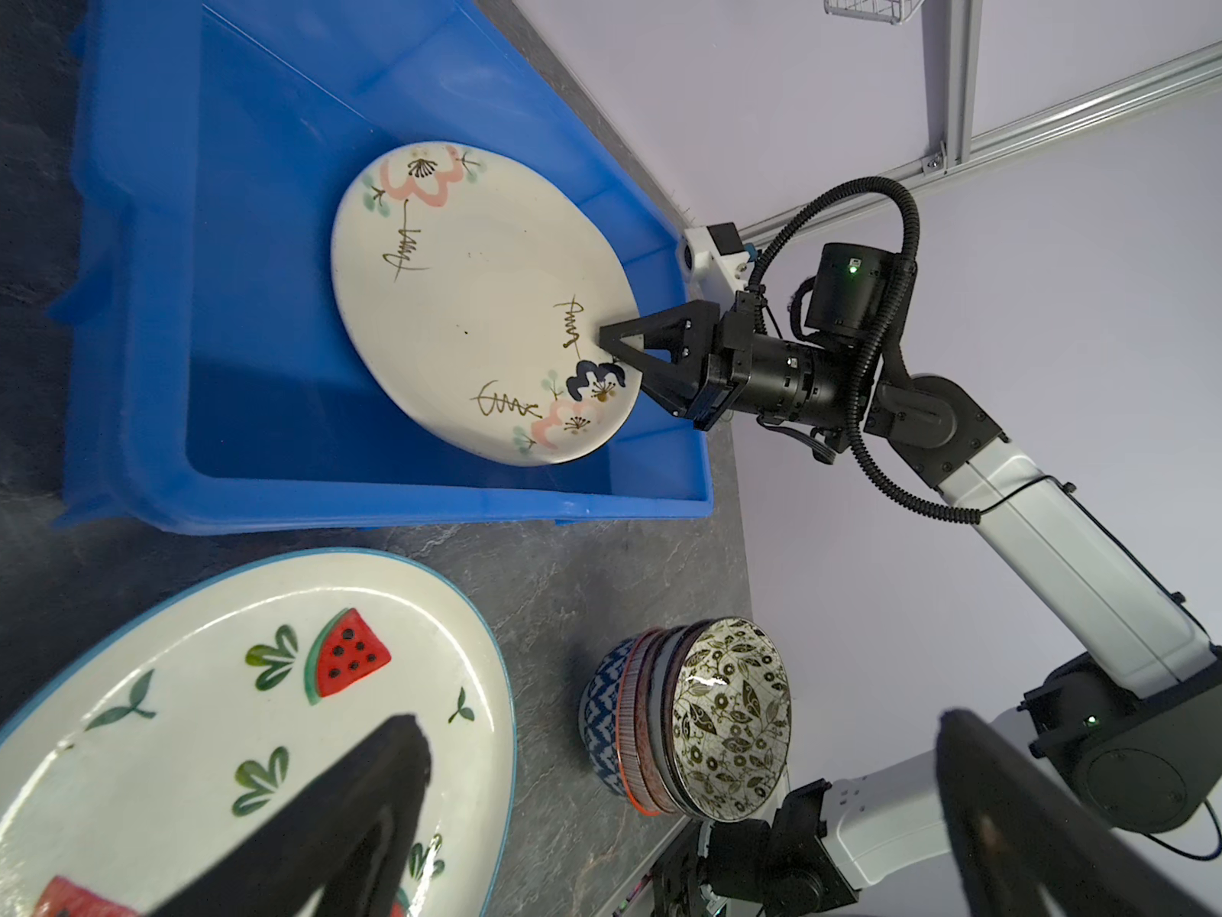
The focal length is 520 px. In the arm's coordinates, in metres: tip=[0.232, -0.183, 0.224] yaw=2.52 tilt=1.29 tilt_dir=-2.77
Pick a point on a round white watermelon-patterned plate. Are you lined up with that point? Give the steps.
Round white watermelon-patterned plate: pixel (134, 775)
Where the gripper would land, going straight down: (157, 745)
Error right in the picture ≈ -0.003 m
Error up in the picture ≈ -0.007 m
Picture right, in the arm's axes = (cos(yaw), sin(yaw)) = (cos(2.52), sin(2.52)) = (-0.813, 0.582)
Picture up, in the arm's axes = (-sin(yaw), cos(yaw)) = (-0.582, -0.813)
Move = error right × picture right + error up × picture up = -0.003 × (-0.813, 0.582) + (-0.007) × (-0.582, -0.813) = (0.007, 0.004) m
Goal = tip + move = (0.232, -0.183) + (0.007, 0.004) = (0.239, -0.179) m
Distance to move = √(0.007² + 0.004²) = 0.008 m
Lined up (within 0.02 m)? 0.008 < 0.02, so yes
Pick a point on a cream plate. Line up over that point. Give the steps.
Cream plate: pixel (480, 278)
Where the gripper would land, going straight down: (157, 745)
Error right in the picture ≈ 0.074 m
Error up in the picture ≈ 0.246 m
Picture right, in the arm's axes = (cos(yaw), sin(yaw)) = (cos(2.52), sin(2.52)) = (-0.813, 0.582)
Picture up, in the arm's axes = (-sin(yaw), cos(yaw)) = (-0.582, -0.813)
Move = error right × picture right + error up × picture up = 0.074 × (-0.813, 0.582) + 0.246 × (-0.582, -0.813) = (-0.203, -0.157) m
Goal = tip + move = (0.232, -0.183) + (-0.203, -0.157) = (0.029, -0.340) m
Distance to move = √((-0.203)² + (-0.157)²) = 0.257 m
Lined up to begin with (within 0.02 m)? 0.257 ≥ 0.02, so no
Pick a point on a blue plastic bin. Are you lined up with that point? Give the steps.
Blue plastic bin: pixel (235, 425)
Where the gripper would land, going straight down: (157, 745)
Error right in the picture ≈ -0.007 m (as if seen from straight overhead; perspective puts the point's pixel right of the landing spot)
Error up in the picture ≈ 0.112 m
Picture right, in the arm's axes = (cos(yaw), sin(yaw)) = (cos(2.52), sin(2.52)) = (-0.813, 0.582)
Picture up, in the arm's axes = (-sin(yaw), cos(yaw)) = (-0.582, -0.813)
Move = error right × picture right + error up × picture up = -0.007 × (-0.813, 0.582) + 0.112 × (-0.582, -0.813) = (-0.059, -0.095) m
Goal = tip + move = (0.232, -0.183) + (-0.059, -0.095) = (0.173, -0.278) m
Distance to move = √((-0.059)² + (-0.095)²) = 0.112 m
Lined up (within 0.02 m)? 0.112 ≥ 0.02, so no
